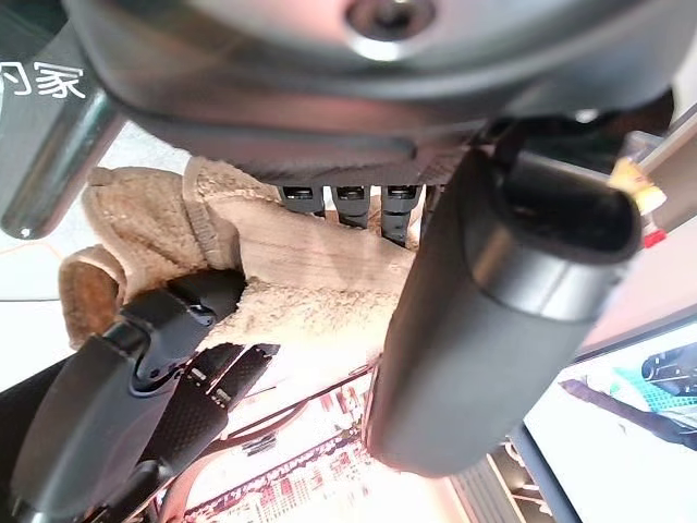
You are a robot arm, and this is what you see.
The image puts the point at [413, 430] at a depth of 8.3 cm.
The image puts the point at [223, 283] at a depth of 11.6 cm.
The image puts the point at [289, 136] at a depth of 7.2 cm.
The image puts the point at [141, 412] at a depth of 10.4 cm.
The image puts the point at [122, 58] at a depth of 5.6 cm.
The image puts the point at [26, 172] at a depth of 24.9 cm.
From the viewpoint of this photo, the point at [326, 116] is 6.6 cm away.
